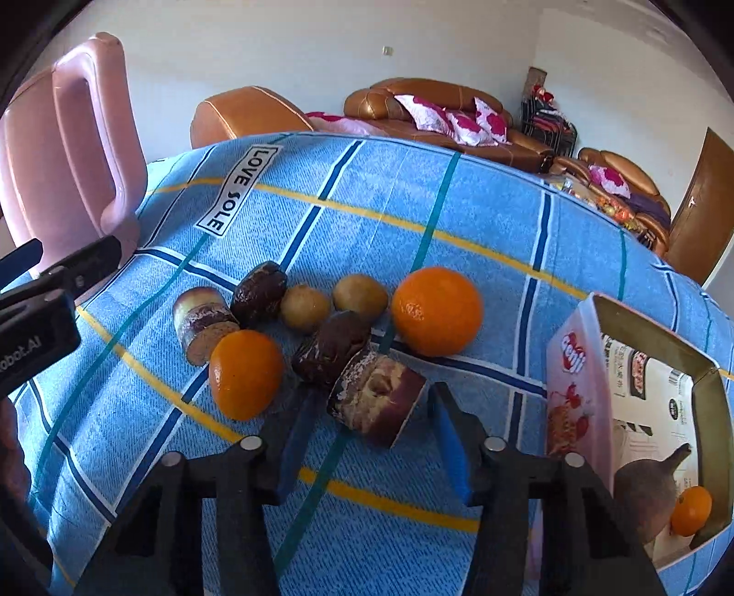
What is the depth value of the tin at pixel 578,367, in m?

Approx. 0.109 m.

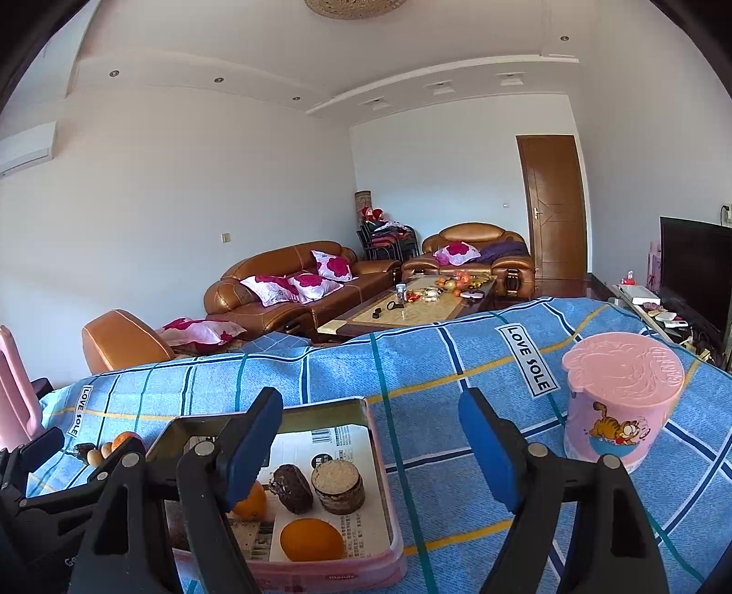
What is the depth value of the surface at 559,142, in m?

Approx. 2.897 m.

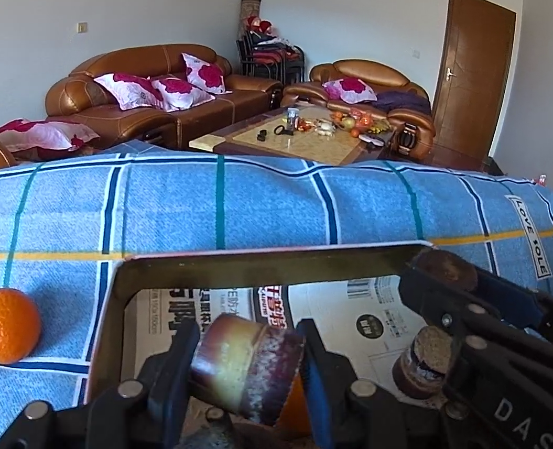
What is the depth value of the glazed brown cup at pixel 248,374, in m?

Approx. 0.083 m.

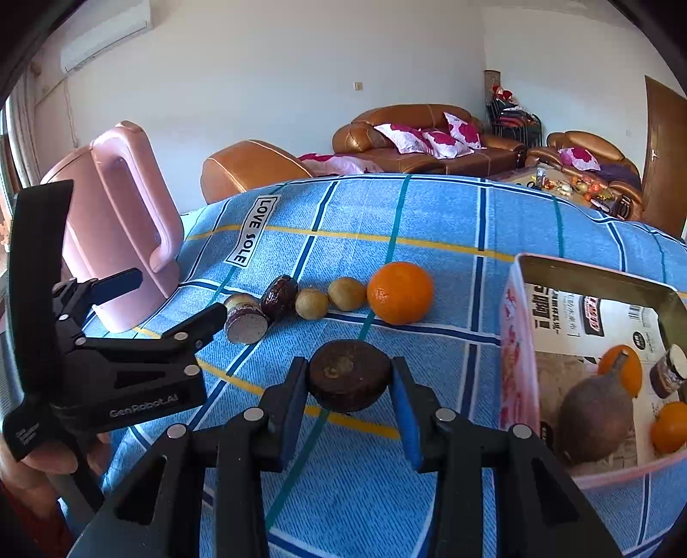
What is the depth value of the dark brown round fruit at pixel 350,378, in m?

Approx. 0.104 m.

